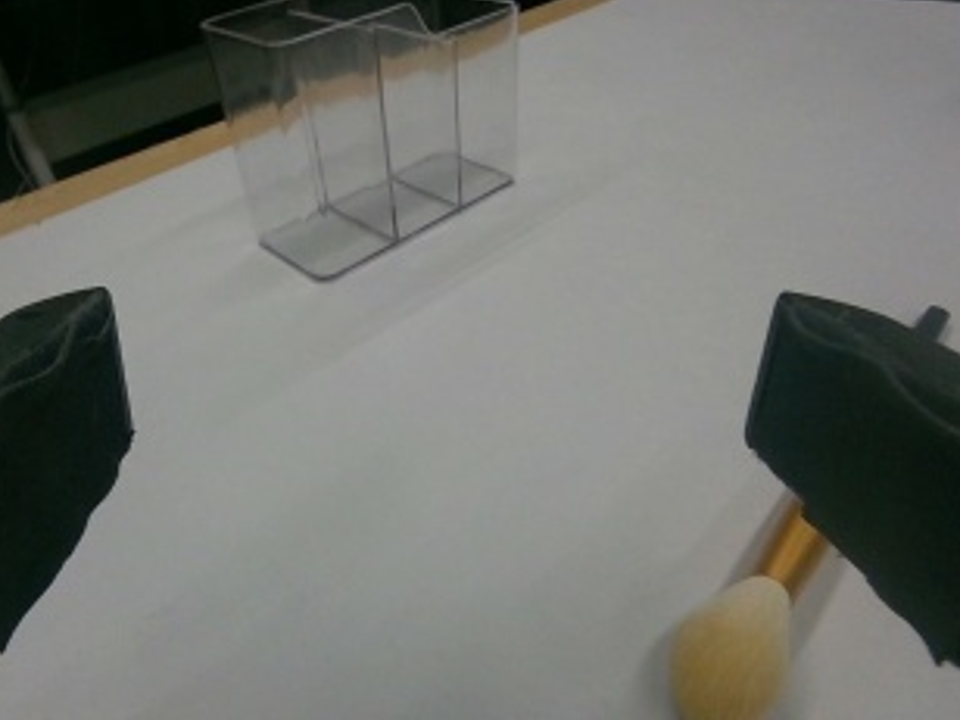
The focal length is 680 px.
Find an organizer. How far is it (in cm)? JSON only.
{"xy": [366, 63], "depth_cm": 26.0}
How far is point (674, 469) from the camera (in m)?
0.202
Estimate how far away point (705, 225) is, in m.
0.308
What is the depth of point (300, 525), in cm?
19.8
